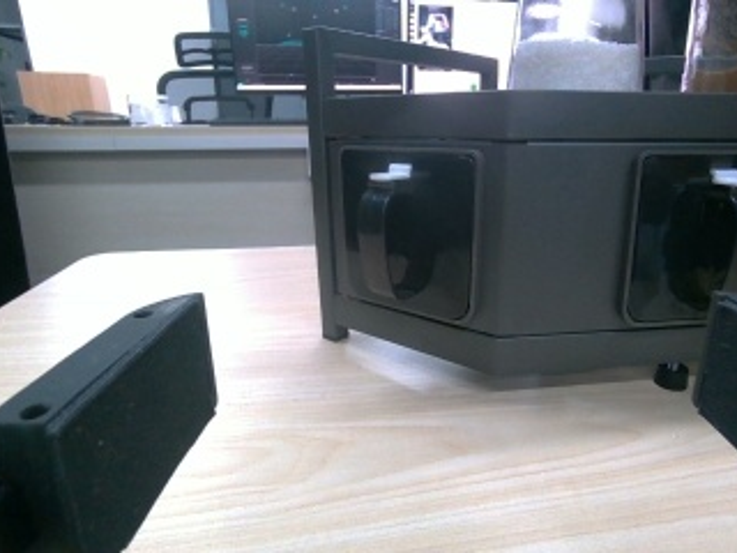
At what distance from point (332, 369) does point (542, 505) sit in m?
0.142

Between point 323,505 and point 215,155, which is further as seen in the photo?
point 215,155

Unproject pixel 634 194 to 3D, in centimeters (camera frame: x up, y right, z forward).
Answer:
(3.7, 12.2, 22.1)

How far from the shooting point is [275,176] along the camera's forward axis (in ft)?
5.243

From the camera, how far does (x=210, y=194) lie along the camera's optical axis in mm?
1596

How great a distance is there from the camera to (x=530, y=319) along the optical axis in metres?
0.236

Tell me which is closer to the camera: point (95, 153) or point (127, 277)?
point (127, 277)

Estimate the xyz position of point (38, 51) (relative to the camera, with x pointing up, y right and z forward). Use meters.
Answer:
(1.475, -2.160, 3.427)

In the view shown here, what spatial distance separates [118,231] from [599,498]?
1673 mm

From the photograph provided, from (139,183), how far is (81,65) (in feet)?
8.249

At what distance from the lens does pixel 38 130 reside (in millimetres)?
1440

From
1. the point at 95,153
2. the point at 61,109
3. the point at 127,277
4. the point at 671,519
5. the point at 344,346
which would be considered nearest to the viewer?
the point at 671,519

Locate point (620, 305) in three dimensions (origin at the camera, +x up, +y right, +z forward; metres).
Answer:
(-0.014, 0.125, 0.239)

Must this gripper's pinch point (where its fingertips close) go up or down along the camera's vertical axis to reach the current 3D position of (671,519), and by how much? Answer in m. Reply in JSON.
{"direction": "down", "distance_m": 0.077}

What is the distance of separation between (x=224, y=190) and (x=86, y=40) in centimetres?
261.9

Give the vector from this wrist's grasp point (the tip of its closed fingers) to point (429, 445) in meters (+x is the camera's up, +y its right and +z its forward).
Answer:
(-0.066, 0.009, 0.103)

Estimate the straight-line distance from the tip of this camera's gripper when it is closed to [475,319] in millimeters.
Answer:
136

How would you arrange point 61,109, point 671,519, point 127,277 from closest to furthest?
point 671,519 → point 127,277 → point 61,109

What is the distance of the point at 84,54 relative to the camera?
11.259ft

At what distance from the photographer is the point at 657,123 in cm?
21.3

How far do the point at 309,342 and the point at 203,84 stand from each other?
95.50 inches

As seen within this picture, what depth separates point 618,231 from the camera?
0.229 meters

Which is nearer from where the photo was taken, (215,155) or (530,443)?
(530,443)

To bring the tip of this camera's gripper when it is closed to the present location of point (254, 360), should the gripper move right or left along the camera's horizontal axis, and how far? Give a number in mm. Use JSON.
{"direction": "left", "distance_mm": 84}

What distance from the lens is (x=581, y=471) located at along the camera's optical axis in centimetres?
19.4

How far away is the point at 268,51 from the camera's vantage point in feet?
5.974

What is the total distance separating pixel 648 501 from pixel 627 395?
0.084 metres
